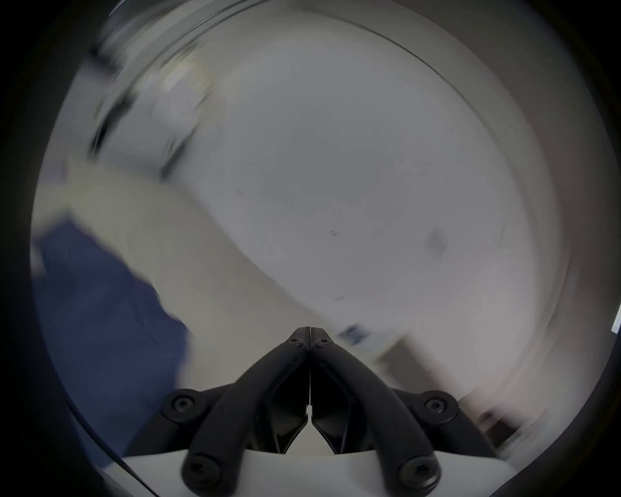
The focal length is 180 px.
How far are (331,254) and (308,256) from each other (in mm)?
150

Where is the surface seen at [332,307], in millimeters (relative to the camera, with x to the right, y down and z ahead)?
(146, 402, 1222)

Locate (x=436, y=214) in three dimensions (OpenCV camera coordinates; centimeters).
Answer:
(97.6, -26.8, 120.1)

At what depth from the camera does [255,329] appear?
53.7cm

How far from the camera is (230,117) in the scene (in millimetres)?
1039

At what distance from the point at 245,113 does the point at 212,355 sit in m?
1.439

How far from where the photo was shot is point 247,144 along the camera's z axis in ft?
3.517

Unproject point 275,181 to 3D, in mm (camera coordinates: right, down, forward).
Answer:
(-227, -432, 1111)

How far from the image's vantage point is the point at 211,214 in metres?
1.100

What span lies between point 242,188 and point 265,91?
2.672 ft

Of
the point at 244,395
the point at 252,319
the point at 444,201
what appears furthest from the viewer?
the point at 444,201

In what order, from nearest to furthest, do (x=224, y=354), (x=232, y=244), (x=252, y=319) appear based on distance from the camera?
(x=224, y=354) → (x=252, y=319) → (x=232, y=244)

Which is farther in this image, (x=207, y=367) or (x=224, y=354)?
(x=224, y=354)

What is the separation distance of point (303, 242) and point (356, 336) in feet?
2.646

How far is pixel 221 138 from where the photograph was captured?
1.053 m

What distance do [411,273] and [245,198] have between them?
1.290m

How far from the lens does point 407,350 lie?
1013 millimetres

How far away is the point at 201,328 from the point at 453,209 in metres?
1.749

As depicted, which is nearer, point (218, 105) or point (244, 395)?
point (244, 395)

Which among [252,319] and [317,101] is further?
[317,101]

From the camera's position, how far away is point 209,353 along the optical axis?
1.039 feet

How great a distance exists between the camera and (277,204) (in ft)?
3.696

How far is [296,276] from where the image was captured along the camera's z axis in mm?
1179
